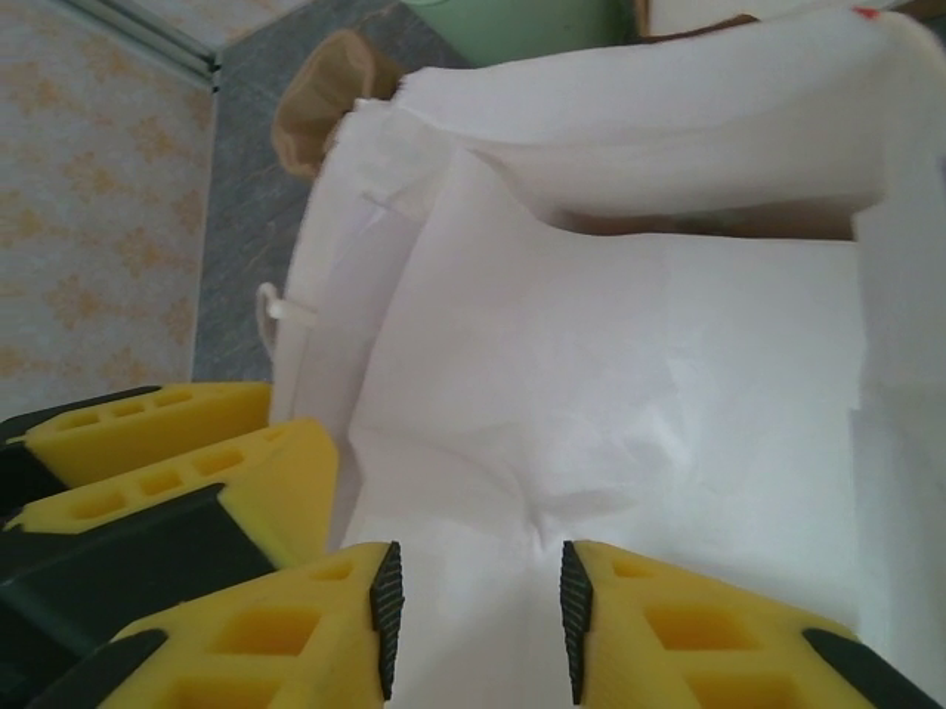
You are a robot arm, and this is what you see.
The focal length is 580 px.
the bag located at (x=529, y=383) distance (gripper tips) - 13.5 cm
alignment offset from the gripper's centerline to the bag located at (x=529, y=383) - 1.9 cm to the right, 3.8 cm down
